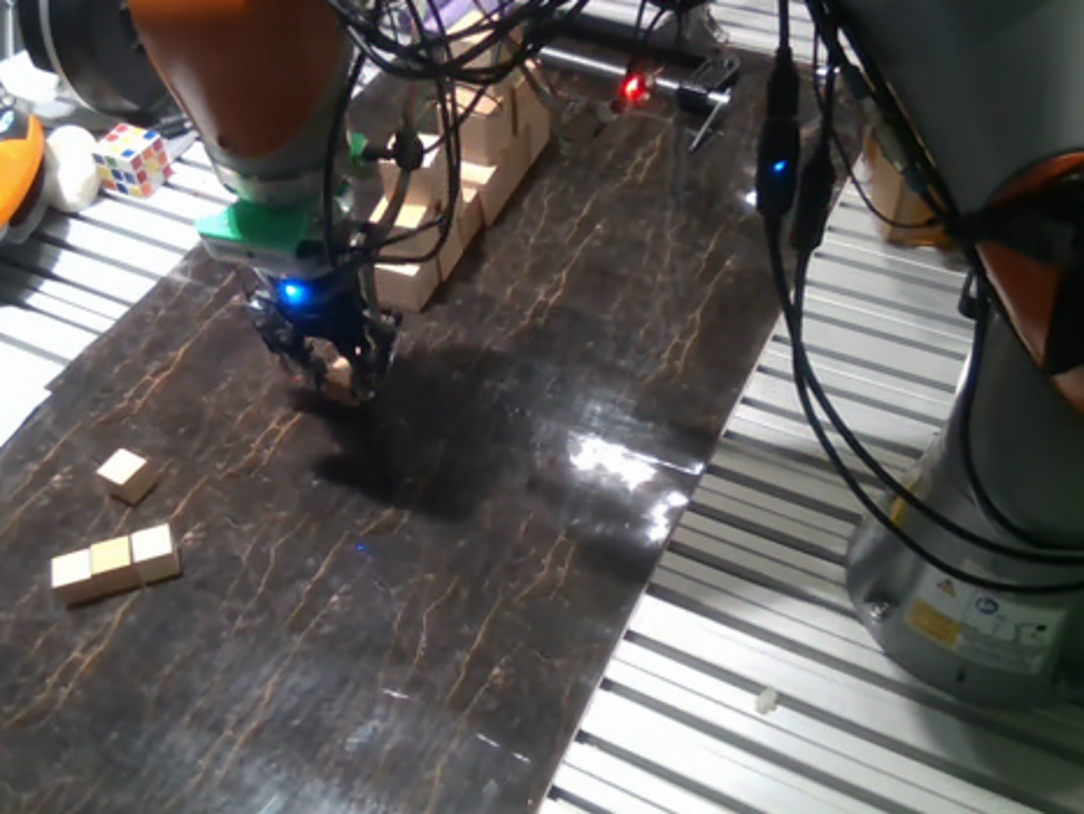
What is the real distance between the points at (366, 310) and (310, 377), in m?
0.110
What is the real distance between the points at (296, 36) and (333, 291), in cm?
23.4
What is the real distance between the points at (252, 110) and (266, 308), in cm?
26.2
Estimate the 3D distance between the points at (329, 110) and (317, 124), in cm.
1.3
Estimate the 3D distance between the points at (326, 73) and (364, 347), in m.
0.290
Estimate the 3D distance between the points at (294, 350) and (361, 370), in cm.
6.3
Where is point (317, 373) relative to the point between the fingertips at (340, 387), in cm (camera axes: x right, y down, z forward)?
-2.0, -1.3, -0.5
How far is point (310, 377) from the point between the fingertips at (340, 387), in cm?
3.0
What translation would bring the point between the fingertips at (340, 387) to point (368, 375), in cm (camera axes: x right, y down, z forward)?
3.0, -1.0, -3.3
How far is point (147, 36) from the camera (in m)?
0.654
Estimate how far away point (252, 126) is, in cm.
69.3
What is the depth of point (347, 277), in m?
0.852
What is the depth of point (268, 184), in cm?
74.0
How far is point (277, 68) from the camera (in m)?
0.661
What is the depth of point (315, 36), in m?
0.669
